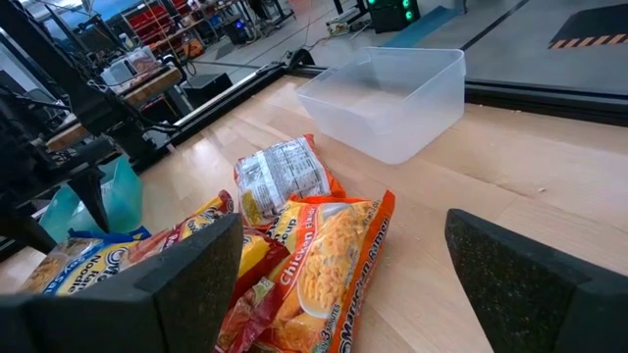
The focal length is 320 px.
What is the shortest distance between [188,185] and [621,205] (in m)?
0.504

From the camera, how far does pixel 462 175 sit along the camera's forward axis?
0.929 feet

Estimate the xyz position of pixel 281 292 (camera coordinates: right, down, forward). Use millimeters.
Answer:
(-21, 80, 216)

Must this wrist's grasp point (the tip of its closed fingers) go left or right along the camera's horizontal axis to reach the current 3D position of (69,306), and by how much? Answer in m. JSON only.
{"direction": "left", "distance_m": 0.044}

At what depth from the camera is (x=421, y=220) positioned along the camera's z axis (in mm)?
265

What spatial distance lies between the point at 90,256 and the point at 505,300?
0.368 metres

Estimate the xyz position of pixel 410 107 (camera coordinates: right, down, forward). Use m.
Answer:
(0.093, -0.064, 0.299)

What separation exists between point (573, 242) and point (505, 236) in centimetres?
16.9

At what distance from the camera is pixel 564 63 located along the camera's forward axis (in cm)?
180.4

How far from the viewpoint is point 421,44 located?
9.538 feet

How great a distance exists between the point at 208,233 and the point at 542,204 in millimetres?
240

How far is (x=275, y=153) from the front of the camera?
374mm

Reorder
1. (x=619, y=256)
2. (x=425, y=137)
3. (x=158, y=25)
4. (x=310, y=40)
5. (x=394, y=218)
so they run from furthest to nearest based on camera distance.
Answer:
(x=158, y=25) → (x=310, y=40) → (x=425, y=137) → (x=394, y=218) → (x=619, y=256)

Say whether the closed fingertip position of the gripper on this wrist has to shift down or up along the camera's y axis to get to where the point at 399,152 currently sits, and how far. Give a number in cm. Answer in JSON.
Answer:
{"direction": "up", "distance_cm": 4.2}

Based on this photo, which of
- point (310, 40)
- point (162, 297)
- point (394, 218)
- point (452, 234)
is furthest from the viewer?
point (310, 40)

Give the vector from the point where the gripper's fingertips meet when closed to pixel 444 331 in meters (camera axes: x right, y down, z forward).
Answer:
(0.071, 0.077, 0.084)

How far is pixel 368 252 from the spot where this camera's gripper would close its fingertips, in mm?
126

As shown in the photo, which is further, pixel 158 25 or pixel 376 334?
pixel 158 25

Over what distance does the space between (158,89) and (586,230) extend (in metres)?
1.982

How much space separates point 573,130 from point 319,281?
248 mm

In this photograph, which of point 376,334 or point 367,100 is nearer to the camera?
point 376,334

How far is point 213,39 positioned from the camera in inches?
226.95

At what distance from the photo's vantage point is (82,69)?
1.887ft

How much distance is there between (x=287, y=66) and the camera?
730 mm

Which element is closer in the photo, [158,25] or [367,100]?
[367,100]

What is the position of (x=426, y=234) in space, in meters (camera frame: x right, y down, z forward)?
(0.091, 0.047, 0.252)

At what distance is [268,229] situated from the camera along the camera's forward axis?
0.280m
